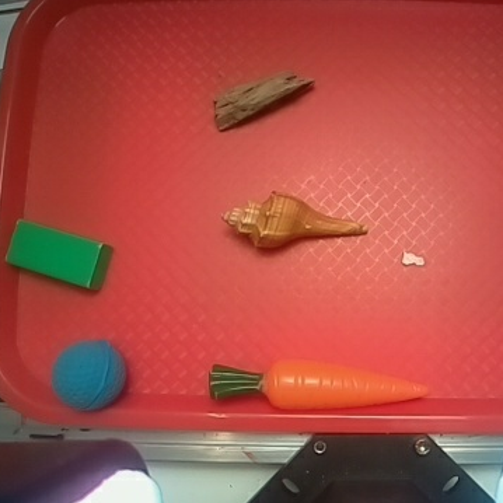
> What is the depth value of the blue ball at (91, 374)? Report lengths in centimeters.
25.5 cm.
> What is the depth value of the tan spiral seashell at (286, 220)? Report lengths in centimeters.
27.1 cm.
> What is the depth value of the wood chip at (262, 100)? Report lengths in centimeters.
28.8 cm.
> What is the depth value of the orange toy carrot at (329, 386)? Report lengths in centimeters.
26.4 cm.
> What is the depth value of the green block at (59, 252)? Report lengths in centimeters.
27.9 cm.
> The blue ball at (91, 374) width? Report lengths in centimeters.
4.1 cm.
